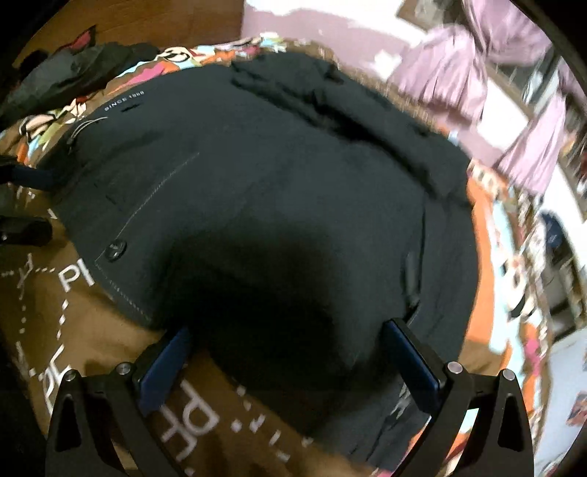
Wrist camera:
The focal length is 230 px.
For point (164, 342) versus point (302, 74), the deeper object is point (302, 74).
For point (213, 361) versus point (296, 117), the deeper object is point (296, 117).
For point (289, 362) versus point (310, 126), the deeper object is point (310, 126).
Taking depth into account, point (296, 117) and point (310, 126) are 27 mm apart.
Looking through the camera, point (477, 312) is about 206 mm away.
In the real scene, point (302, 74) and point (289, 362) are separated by 449 mm, point to point.
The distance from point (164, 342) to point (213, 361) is 26 mm.
